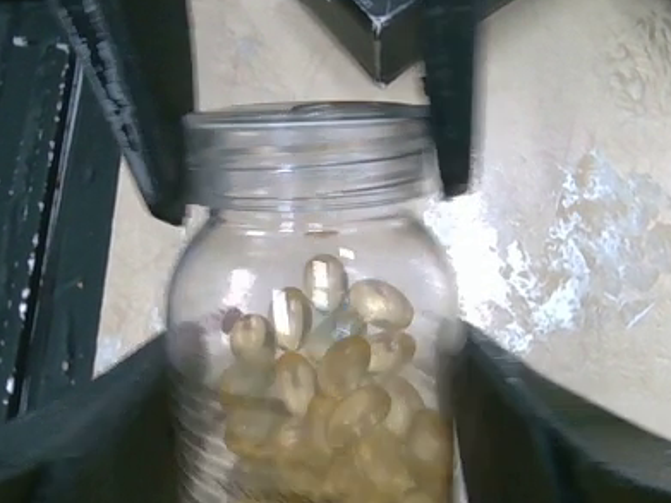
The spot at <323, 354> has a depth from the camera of 99 mm.
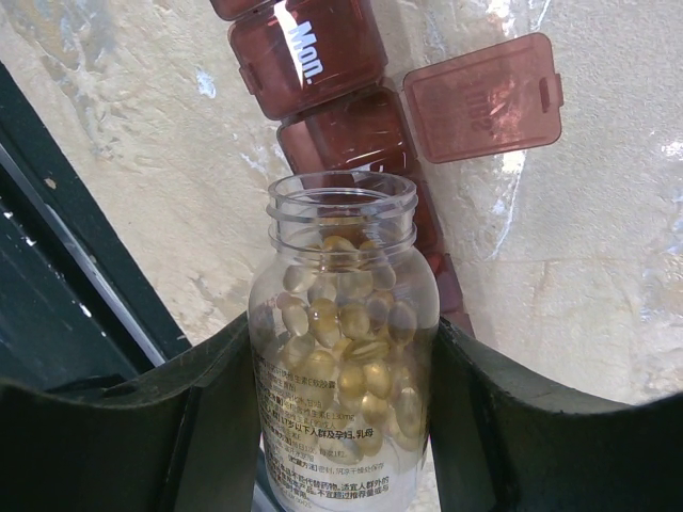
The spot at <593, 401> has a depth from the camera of 67 mm.
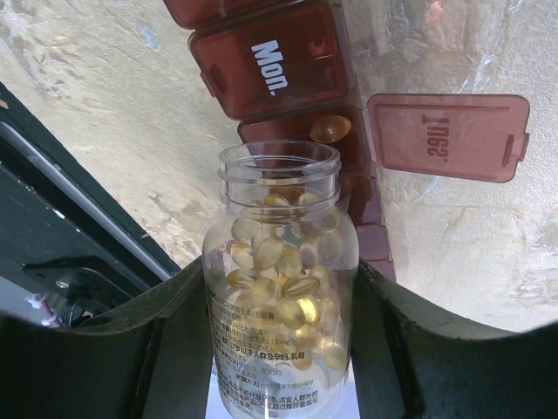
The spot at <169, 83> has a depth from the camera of 124 mm.
